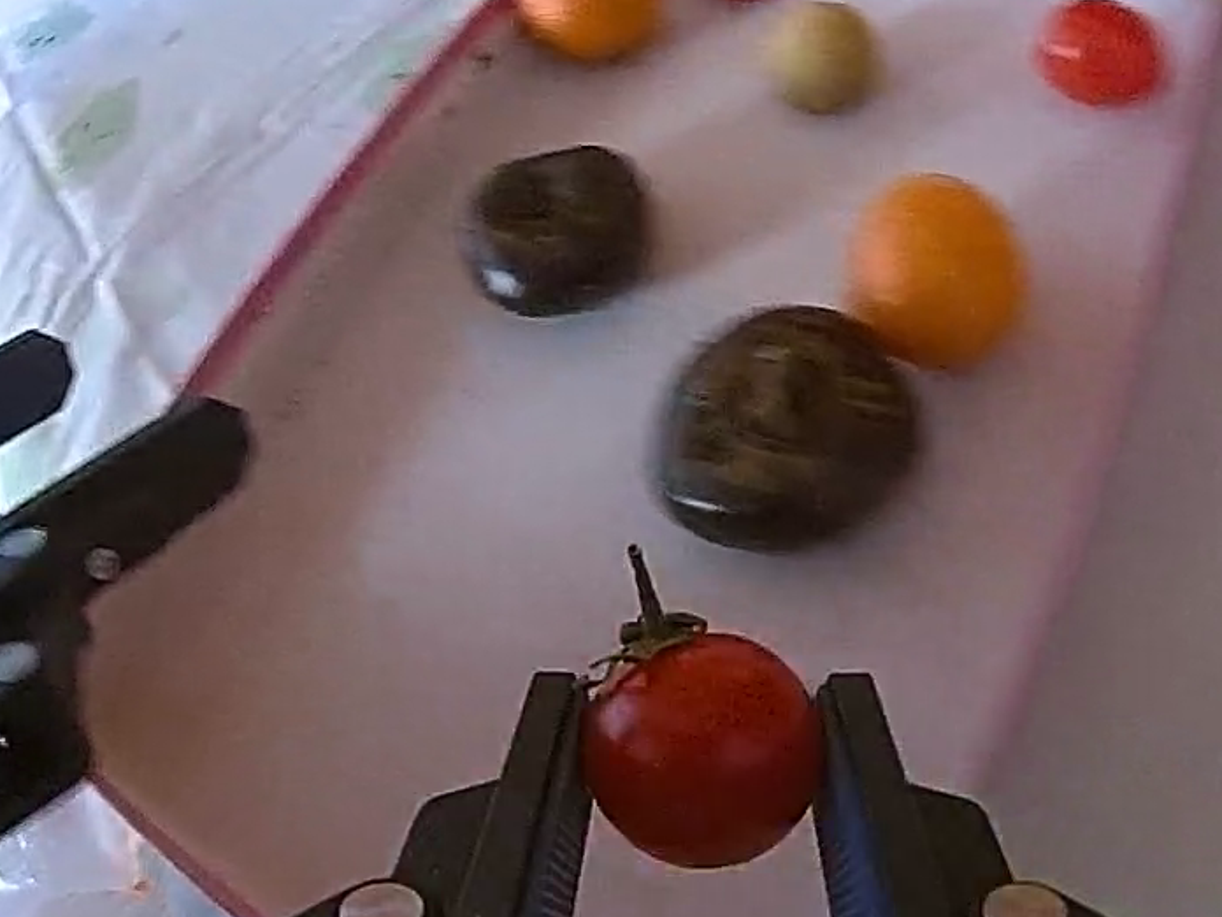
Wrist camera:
[request] Where along the depth axis is the tan round fruit near 824,50, counting from the camera, in mm? A rough figure will do. Tell me briefly.
[reply] Depth: 244mm.
[request] Does the width of the tan round fruit near 824,50 exceed 40mm?
[reply] no
[request] What distance separates the pink-rimmed tray near 327,661 from the camera, in mm? A rough figure will do. Tell me briefly.
[reply] Looks like 213mm.
[request] Please give distance of the tan round fruit near 824,50 from the red tomato near 1096,50. Use mm. A rough figure will do. Tell me briefly.
[reply] approx 64mm
[request] How far is the red tomato near 1096,50 from where the picture was taken, in mm? A rough figure will do. Tell me briefly.
[reply] Somewhere near 225mm.
